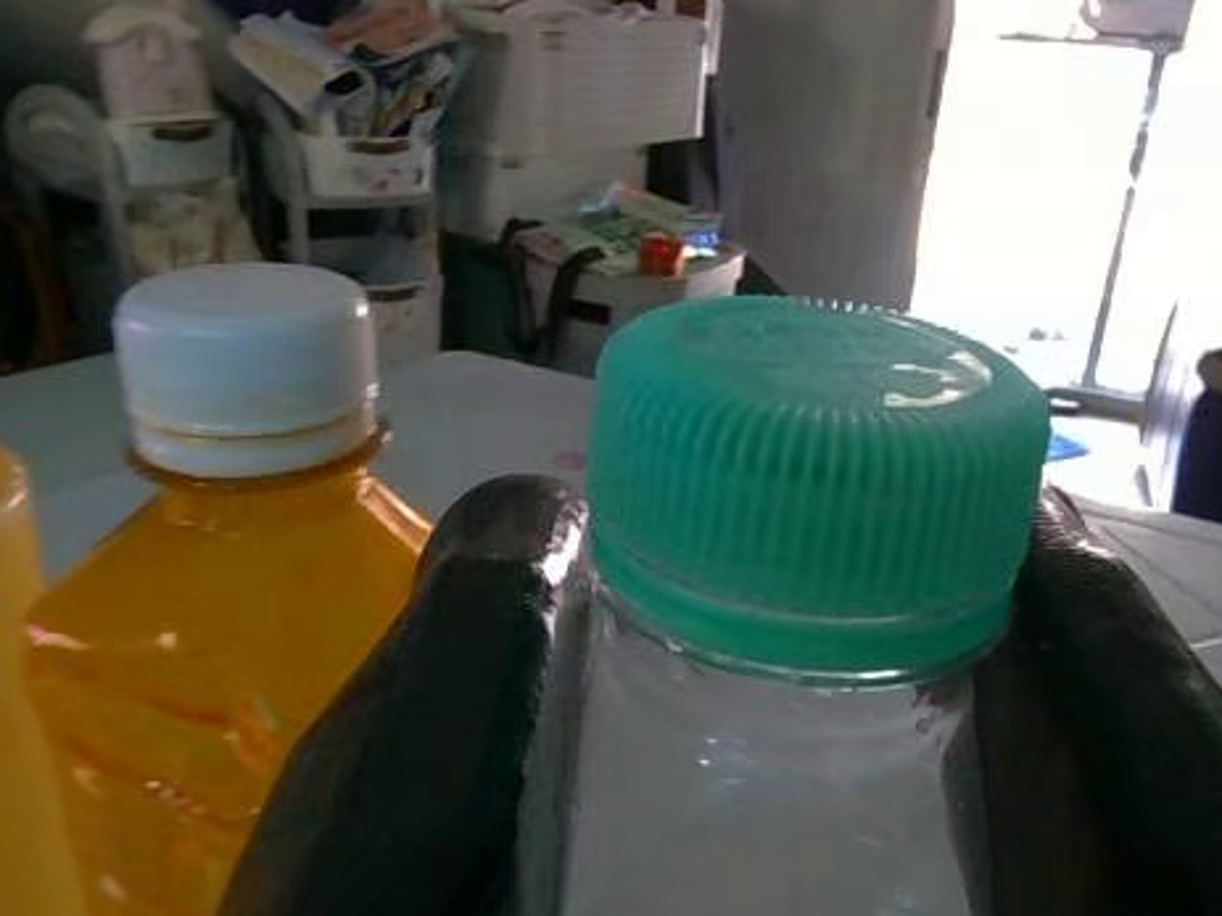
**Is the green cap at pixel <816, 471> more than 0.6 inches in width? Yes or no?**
yes

